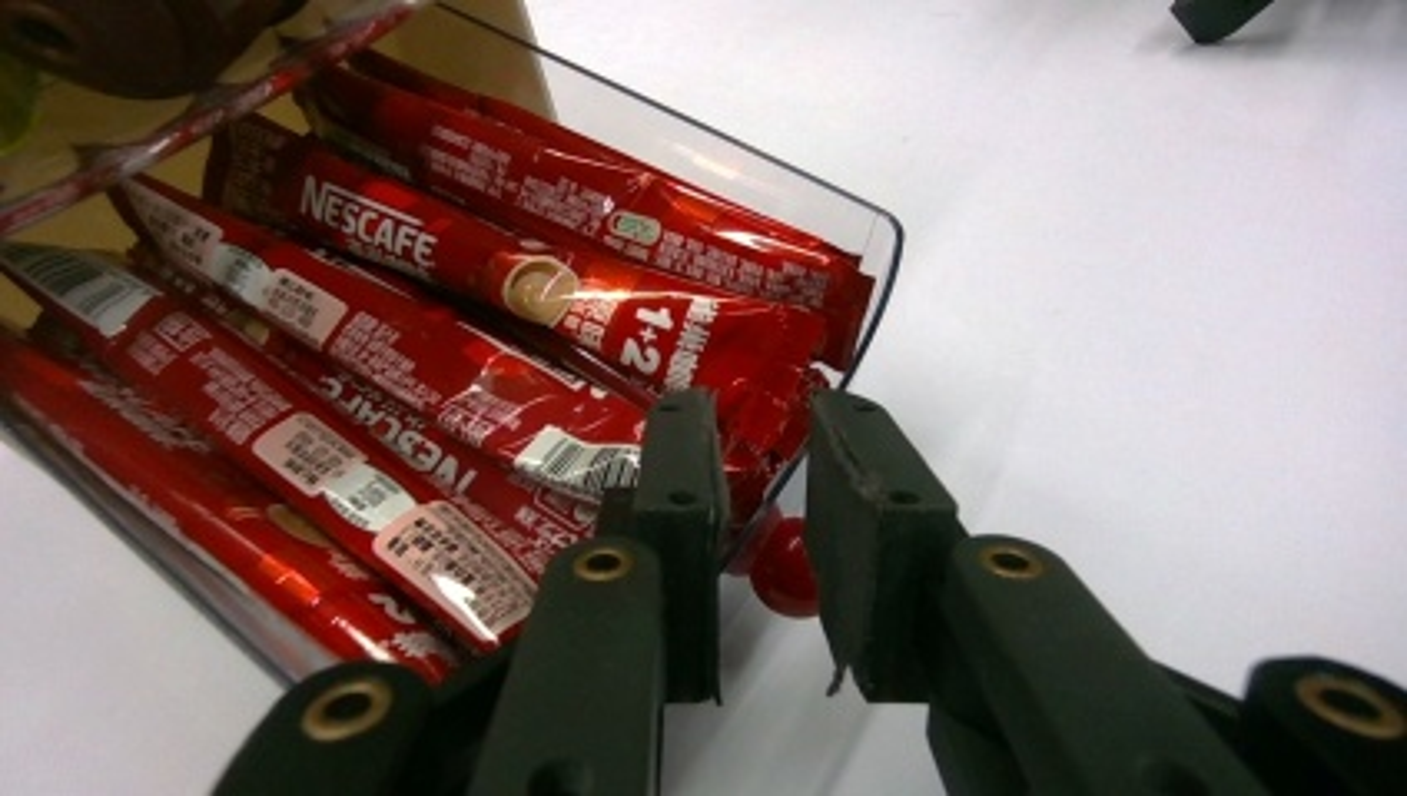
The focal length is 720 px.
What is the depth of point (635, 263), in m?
0.134
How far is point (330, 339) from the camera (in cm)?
11.2
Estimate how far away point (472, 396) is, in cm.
10.6
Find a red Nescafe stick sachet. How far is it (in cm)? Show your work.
Position in the image: (134, 446)
Edge pixels: (193, 545), (248, 475)
Size in pixels = sqrt((248 - 193)**2 + (545 - 475)**2) = 89 px
Actual size ~ 1.2 cm
Depth = focal length * actual size / size in pixels = 720 * 1.2 / 89 = 9.7 cm
